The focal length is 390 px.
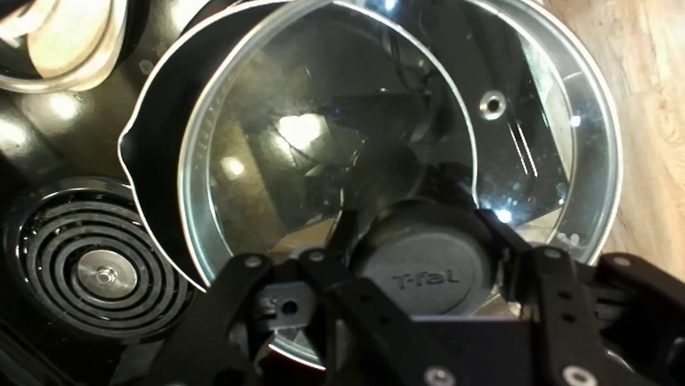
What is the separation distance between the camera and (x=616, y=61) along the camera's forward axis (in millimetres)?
1201

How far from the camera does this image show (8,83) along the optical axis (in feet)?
0.977

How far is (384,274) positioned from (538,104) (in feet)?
0.355

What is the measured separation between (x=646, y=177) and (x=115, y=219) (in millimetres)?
1579

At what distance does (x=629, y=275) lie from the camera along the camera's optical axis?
0.115 metres

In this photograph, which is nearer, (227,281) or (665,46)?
(227,281)

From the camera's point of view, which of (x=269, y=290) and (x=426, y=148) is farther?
(x=426, y=148)

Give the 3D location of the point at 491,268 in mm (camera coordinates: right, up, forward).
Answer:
(54, -28, 145)

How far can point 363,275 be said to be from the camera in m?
0.143

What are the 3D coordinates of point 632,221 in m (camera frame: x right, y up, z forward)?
(1.029, -0.097, 1.408)

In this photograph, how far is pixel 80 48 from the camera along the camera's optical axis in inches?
11.25

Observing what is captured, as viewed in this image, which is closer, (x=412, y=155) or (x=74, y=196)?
(x=412, y=155)

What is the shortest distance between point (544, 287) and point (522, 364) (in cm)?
2.6

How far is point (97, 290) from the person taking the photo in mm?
373

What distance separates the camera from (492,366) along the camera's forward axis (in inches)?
3.21

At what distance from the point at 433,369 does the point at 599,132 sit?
15.2 cm

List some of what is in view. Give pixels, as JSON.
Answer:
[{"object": "clear glass lid", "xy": [396, 161]}]

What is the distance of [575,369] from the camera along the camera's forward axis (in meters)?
0.071
